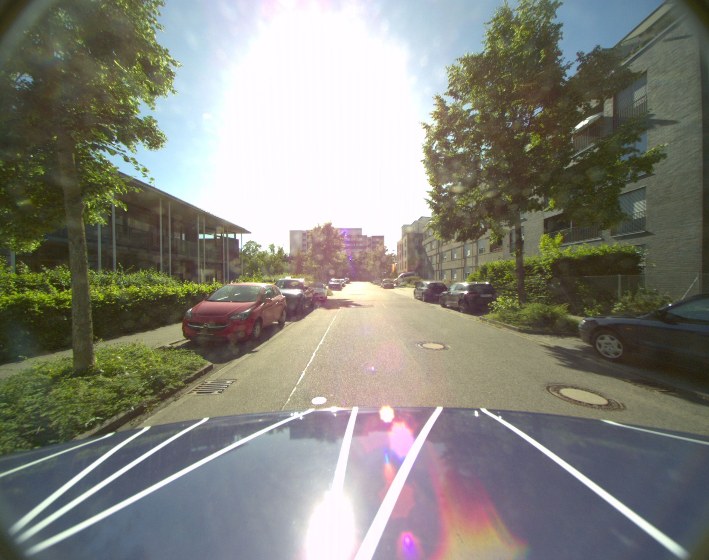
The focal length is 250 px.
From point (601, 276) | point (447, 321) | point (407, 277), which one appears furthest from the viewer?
point (407, 277)

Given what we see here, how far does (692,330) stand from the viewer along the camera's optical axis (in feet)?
12.4

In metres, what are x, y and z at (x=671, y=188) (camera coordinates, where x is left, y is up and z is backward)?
(-14.56, 4.36, -11.50)

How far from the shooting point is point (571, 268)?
10616mm

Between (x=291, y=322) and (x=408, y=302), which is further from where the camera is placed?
(x=408, y=302)

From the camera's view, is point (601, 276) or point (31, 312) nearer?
point (31, 312)

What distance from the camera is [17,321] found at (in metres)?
4.73

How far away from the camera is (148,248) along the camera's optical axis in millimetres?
15886

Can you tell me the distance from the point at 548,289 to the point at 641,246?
6.96 m

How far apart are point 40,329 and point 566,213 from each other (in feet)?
40.6

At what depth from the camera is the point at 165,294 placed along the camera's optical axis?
8.40m

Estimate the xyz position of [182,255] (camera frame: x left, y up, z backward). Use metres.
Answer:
(13.25, 2.10, -19.04)

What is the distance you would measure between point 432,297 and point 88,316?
16005 mm

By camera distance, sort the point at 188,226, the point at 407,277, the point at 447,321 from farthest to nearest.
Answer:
the point at 407,277 > the point at 188,226 > the point at 447,321

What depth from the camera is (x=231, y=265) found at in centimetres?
2709

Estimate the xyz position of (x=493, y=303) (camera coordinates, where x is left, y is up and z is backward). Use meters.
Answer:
(-5.98, -0.91, -10.84)

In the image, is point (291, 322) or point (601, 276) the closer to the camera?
point (291, 322)

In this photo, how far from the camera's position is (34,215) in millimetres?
3363

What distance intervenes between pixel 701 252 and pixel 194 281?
32530mm

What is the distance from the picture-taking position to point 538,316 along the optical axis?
7360mm

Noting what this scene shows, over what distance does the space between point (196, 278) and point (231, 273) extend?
12.3ft

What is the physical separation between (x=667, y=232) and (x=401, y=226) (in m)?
60.9

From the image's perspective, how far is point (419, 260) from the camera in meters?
63.2
